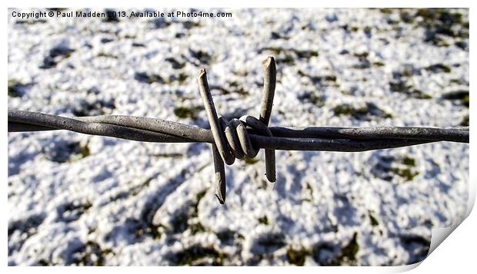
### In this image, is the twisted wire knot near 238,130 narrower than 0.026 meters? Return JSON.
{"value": true}

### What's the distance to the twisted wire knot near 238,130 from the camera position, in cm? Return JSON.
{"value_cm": 16}

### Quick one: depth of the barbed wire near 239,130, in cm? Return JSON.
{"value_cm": 16}

